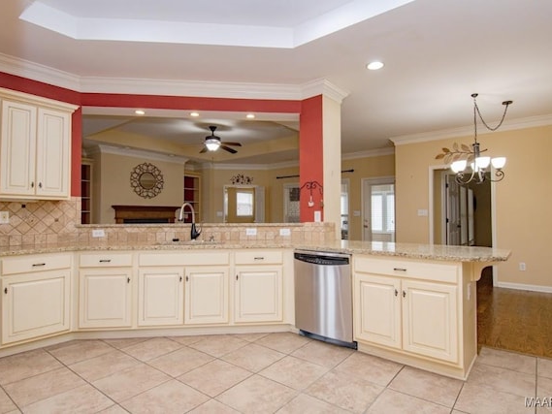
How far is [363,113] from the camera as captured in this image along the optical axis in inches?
190

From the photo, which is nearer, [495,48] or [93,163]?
[495,48]

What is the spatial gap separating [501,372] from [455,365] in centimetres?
42

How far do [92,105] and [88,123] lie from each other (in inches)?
74.1

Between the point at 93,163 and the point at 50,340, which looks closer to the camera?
the point at 50,340

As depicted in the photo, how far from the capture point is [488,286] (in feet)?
17.4

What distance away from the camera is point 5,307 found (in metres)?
2.61

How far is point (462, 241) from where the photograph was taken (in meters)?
7.05

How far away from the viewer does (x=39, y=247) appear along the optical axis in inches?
113

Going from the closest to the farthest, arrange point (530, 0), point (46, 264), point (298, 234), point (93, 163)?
point (530, 0), point (46, 264), point (298, 234), point (93, 163)

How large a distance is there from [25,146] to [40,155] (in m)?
0.13

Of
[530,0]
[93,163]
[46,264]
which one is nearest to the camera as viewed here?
[530,0]

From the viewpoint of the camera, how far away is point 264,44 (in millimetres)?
2943

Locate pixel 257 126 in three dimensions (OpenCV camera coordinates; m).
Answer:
(-0.33, -1.44, 5.95)

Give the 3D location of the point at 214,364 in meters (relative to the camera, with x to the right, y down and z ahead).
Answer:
(-0.47, 1.20, 2.54)

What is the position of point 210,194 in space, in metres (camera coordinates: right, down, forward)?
(-1.78, -0.34, 8.98)

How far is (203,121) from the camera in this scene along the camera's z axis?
221 inches

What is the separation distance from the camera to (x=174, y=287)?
306 centimetres

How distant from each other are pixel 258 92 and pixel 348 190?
181 inches

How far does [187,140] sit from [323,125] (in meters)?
4.14

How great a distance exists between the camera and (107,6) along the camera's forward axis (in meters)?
2.63

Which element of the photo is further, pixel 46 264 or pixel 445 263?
pixel 46 264

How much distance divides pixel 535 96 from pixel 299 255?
11.9ft
